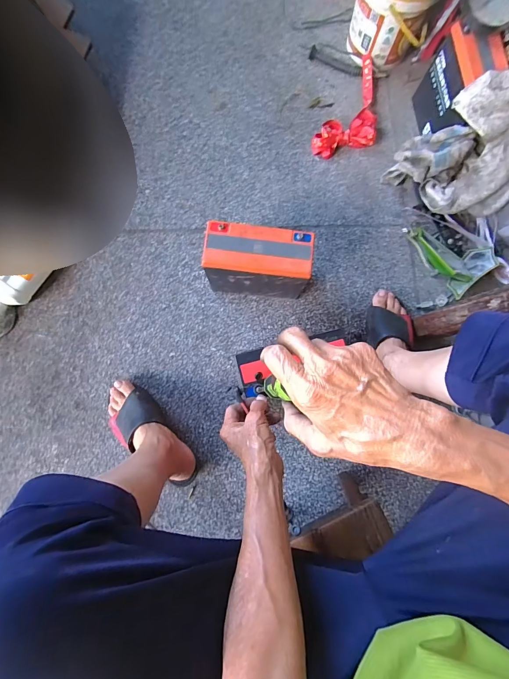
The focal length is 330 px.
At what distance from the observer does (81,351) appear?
26.71 inches

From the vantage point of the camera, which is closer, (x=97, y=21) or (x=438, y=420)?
(x=438, y=420)

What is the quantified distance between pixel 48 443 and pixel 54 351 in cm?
18.6

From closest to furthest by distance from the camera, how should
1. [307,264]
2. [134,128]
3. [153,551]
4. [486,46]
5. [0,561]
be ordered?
[0,561], [153,551], [307,264], [486,46], [134,128]

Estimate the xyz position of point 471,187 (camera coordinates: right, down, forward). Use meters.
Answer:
(0.443, -0.309, 0.662)

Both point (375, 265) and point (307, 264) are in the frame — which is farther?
point (375, 265)

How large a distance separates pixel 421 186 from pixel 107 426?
2.768 ft

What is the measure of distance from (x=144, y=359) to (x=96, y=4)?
2.998ft

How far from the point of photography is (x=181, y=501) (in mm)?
648

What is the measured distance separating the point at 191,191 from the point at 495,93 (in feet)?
1.97

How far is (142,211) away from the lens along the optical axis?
0.73m

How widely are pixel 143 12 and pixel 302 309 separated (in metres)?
0.86

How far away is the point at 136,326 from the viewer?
2.257 feet

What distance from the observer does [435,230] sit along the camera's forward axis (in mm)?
726

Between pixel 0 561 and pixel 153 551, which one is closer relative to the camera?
pixel 0 561

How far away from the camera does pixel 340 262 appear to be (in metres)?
0.73

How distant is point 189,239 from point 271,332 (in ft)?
0.90

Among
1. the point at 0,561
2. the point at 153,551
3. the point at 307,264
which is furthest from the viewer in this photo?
the point at 307,264

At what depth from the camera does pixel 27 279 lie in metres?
0.65

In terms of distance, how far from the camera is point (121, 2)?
0.82 meters

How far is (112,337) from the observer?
686 mm

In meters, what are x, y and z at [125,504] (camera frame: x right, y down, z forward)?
(-0.133, 0.171, 0.336)

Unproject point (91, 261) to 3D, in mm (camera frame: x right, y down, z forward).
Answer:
(-350, -169, 700)
